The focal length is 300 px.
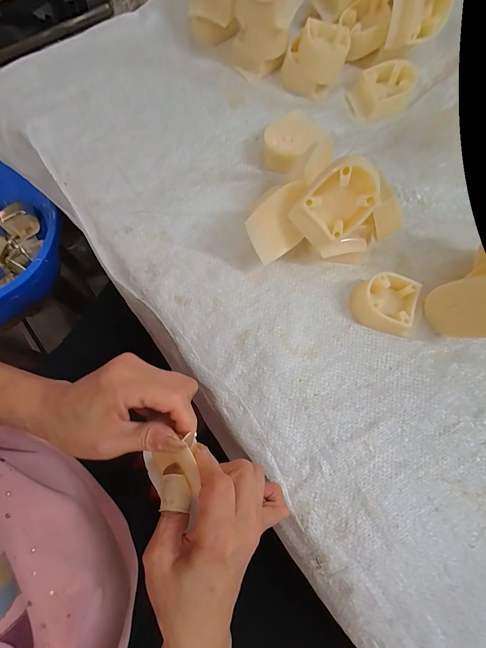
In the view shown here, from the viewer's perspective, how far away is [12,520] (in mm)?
175

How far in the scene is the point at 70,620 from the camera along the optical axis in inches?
6.34

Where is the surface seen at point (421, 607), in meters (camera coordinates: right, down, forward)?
(0.135, 0.220, 0.207)

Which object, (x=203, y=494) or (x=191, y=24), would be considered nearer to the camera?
(x=203, y=494)

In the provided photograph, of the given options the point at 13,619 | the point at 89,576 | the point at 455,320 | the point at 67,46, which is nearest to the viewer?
the point at 13,619

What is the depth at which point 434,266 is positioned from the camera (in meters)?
0.32

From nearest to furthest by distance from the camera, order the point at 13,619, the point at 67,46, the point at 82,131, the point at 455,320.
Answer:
1. the point at 13,619
2. the point at 455,320
3. the point at 82,131
4. the point at 67,46

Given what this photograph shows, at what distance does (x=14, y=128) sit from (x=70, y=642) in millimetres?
477

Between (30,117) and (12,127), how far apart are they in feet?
0.07

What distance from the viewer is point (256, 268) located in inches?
12.05

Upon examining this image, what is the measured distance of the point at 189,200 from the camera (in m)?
0.32

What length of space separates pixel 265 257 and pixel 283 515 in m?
0.22

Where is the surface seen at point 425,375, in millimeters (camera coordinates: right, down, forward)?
(159, 52, 279)

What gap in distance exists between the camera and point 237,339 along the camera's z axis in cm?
27.8

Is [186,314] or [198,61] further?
[198,61]

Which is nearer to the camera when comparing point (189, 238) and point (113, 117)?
point (189, 238)

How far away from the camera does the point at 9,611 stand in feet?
0.43

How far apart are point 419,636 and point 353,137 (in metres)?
0.46

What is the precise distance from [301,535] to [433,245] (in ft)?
0.99

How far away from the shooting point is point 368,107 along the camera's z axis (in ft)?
1.26

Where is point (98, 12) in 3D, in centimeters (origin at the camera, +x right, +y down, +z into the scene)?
(-17.8, -35.6, 40.4)

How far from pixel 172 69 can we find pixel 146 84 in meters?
0.04

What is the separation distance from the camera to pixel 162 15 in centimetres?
42.3
